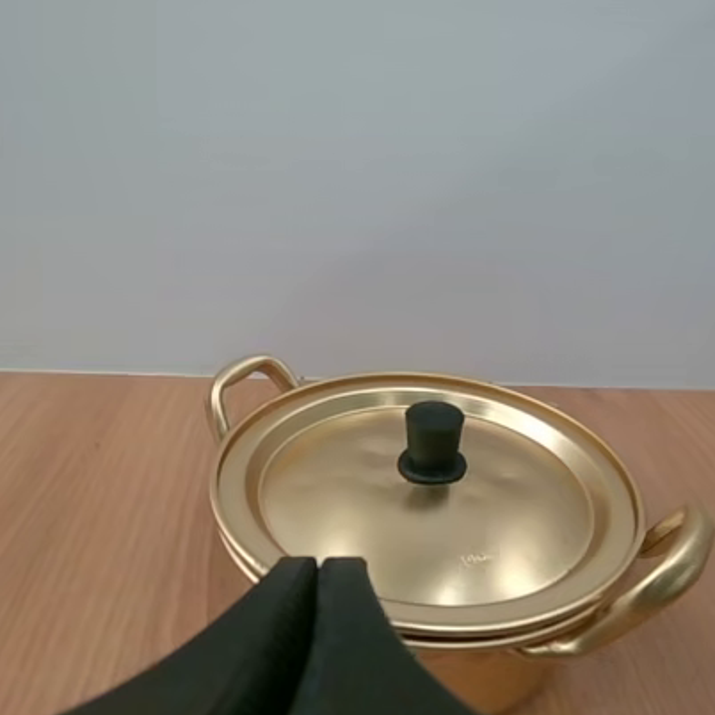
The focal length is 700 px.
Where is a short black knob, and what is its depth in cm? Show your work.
Position in the image: (433, 441)
Opposite edges: (433, 401), (433, 484)
Apparent size = 484 - 401 = 83 px
Real size ≈ 3.3 cm
Depth = focal length × real size / apparent size = 700 × 3.3 / 83 = 27.8 cm
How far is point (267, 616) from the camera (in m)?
0.096
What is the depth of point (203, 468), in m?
0.403
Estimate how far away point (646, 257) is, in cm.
47.5
